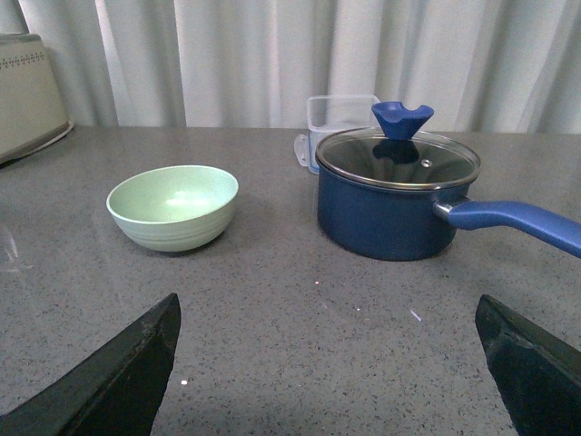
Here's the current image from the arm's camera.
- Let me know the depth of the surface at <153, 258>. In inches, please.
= 14.5
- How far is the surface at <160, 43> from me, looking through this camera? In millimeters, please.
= 704
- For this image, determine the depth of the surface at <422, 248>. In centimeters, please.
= 35.5
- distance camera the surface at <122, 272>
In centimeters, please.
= 34.9
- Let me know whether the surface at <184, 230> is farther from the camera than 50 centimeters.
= nope
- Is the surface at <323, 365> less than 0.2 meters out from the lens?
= nope
